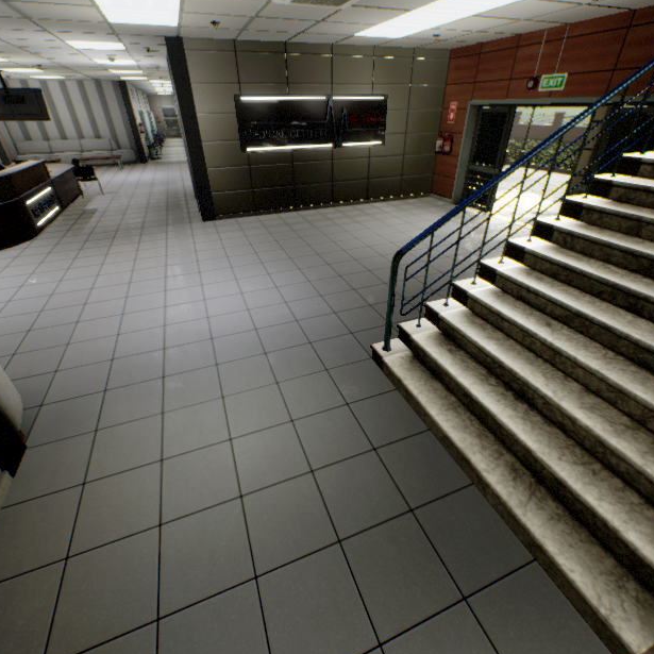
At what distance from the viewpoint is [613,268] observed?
276 cm

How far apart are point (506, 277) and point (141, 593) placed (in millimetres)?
3474

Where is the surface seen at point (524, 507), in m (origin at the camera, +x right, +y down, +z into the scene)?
(1.17, 1.07, 2.01)

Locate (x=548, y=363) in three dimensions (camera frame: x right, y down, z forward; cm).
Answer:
(168, 27, 258)

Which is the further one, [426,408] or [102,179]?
[102,179]

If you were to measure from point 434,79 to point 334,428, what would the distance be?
354 inches

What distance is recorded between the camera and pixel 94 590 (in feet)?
6.06

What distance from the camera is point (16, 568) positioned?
6.37 feet

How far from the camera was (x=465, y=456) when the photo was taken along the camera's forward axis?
2.32 m

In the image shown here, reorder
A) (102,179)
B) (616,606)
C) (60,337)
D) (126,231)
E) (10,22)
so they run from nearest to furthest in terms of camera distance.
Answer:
1. (616,606)
2. (60,337)
3. (10,22)
4. (126,231)
5. (102,179)

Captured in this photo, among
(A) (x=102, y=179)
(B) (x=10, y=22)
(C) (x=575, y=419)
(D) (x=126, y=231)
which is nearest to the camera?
(C) (x=575, y=419)

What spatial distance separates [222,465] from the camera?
2.48 meters

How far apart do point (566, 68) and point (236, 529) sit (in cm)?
816

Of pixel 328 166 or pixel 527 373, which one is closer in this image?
pixel 527 373

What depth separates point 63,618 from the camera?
1.75 meters

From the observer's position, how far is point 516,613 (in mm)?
1740

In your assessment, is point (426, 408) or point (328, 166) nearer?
point (426, 408)

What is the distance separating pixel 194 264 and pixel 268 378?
10.9 feet

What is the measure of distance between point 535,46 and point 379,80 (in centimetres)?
307

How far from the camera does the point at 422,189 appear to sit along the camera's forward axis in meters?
9.52

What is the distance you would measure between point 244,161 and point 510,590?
816 cm

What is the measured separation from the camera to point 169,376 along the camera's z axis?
3307 millimetres

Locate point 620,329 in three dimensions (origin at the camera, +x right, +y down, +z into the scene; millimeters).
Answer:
(2011, 14, 2329)
